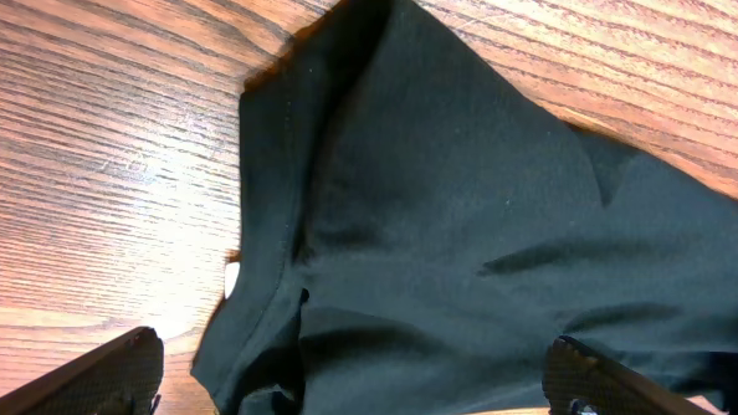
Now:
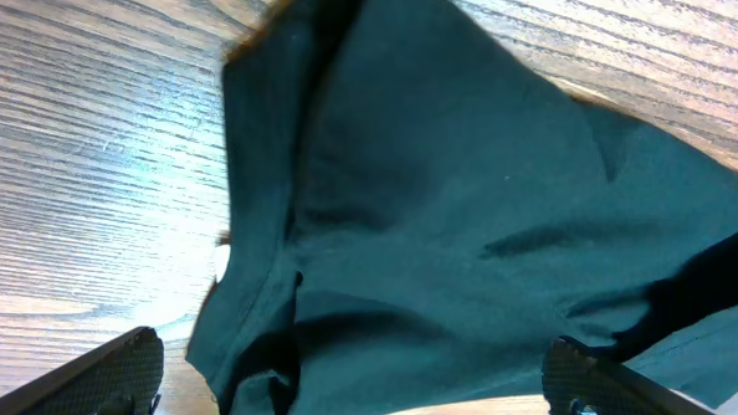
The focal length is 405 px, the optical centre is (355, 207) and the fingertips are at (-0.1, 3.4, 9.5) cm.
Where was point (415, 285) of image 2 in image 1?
[416, 301]
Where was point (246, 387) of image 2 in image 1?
[250, 401]
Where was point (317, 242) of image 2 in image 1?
[325, 262]
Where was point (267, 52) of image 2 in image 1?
[285, 81]
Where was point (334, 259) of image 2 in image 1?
[340, 277]
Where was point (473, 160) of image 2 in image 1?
[476, 185]
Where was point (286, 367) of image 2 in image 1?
[290, 382]
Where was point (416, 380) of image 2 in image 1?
[418, 395]
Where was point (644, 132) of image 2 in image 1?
[638, 158]
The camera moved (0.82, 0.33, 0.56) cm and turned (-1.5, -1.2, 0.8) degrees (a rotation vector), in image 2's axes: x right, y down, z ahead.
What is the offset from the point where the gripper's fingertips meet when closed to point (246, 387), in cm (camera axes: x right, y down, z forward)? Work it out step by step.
In image 1: (250, 401)
Lens distortion: small
With the camera's turn undone = (250, 401) rotated by (1.5, 1.2, -0.8) degrees = (263, 389)
Parallax in x = 263 − 246 = 17 px
Pixels from centre = 263 − 355 = -92 px
Depth = (focal length × move right − pixels from centre × move ahead) / parallax = (405 × 0.82 − (-92) × 0.56) / 17 = (332.1 − (-51.52)) / 17 = 383.62 / 17 = 22.6 cm
Right of the camera = (x − centre x) × depth / focal length = (246 − 355) × 22.6 / 405 = -6.1 cm
Down from the camera = (y − centre y) × depth / focal length = (387 − 207) × 22.6 / 405 = 10.0 cm
From the fingertips = (right, down, depth) − fingertips = (-6.1, 10.0, 22.6) − (-0.1, 3.4, 9.5) = (-6.0, 6.6, 13.1) cm
Between the fingers? no
